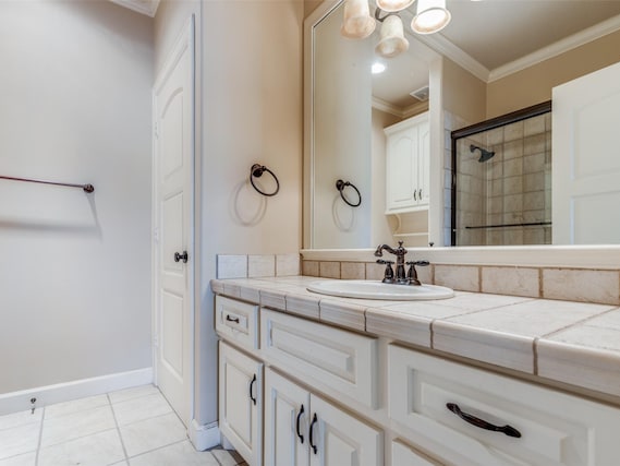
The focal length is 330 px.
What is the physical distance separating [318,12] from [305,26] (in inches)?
4.3

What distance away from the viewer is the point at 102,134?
2.09 m

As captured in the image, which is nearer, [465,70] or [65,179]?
[465,70]

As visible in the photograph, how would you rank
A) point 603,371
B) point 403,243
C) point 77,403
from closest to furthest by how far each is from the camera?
point 603,371 < point 403,243 < point 77,403

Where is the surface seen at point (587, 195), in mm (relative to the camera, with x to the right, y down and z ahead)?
(781, -104, 941)

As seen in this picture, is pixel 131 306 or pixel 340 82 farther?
pixel 131 306

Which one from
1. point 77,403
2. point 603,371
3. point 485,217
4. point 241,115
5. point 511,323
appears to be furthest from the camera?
point 77,403

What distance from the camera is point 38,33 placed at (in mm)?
1919

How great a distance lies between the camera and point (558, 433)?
0.47m

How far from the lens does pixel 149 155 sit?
225 cm

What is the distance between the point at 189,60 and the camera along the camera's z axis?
1.60 metres

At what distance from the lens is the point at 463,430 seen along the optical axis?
1.87 feet

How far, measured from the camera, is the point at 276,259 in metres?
1.70

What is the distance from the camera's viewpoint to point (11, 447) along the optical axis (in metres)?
1.48

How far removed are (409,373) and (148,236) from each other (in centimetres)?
207

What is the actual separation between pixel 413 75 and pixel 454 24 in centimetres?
22

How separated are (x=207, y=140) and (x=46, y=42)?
140cm

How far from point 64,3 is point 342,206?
211 cm

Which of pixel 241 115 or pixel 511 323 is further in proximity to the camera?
pixel 241 115

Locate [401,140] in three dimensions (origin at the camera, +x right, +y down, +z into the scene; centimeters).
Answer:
(40, -40, 144)

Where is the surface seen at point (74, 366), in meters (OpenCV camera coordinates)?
(-1.43, 0.81, 1.98)

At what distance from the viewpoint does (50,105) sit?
194cm

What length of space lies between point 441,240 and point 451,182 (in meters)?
0.22
